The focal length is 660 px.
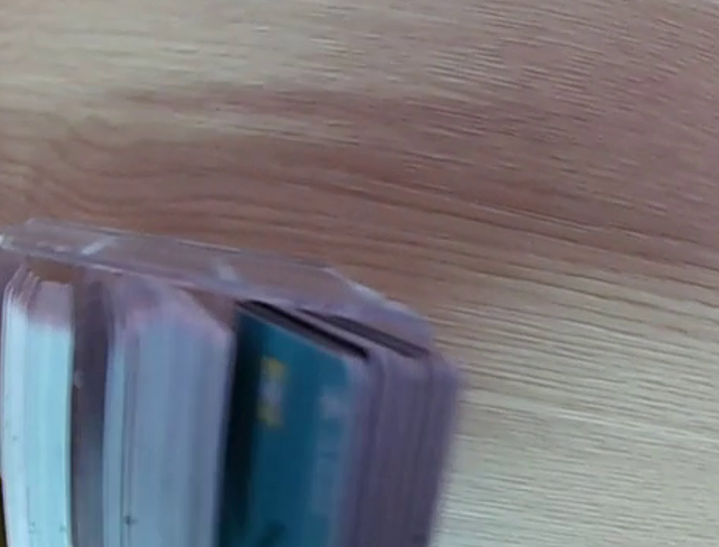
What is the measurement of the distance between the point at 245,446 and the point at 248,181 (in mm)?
79

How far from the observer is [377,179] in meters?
0.163

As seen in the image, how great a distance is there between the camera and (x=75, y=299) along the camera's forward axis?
0.384 feet

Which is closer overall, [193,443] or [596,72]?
[193,443]

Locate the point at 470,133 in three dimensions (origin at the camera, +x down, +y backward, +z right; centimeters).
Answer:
(-3.5, -16.0, 2.7)

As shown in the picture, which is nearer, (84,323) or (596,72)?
(84,323)

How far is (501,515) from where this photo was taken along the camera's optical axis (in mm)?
164

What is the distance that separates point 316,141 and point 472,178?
0.040m

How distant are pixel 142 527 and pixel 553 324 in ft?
0.360

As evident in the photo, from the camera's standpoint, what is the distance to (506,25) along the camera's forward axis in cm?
15.8

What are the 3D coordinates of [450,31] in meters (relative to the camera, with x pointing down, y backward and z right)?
(-0.062, -0.159, 0.022)

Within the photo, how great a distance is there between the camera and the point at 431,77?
6.31 inches

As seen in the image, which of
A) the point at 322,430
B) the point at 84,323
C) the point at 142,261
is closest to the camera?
the point at 322,430

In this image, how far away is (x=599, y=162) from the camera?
0.158 metres

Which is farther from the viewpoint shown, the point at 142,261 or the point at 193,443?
the point at 142,261

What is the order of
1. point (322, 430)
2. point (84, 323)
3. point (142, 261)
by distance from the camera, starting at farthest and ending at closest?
point (142, 261)
point (84, 323)
point (322, 430)

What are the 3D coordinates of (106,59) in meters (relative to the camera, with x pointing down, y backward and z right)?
(-0.060, -0.167, -0.072)

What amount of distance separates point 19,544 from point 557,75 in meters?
0.170

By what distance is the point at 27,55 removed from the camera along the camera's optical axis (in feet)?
0.553

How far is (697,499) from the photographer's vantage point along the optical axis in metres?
0.160

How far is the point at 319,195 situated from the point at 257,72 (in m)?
0.037

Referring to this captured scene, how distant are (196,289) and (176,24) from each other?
3.65 inches

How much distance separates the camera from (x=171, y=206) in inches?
6.57
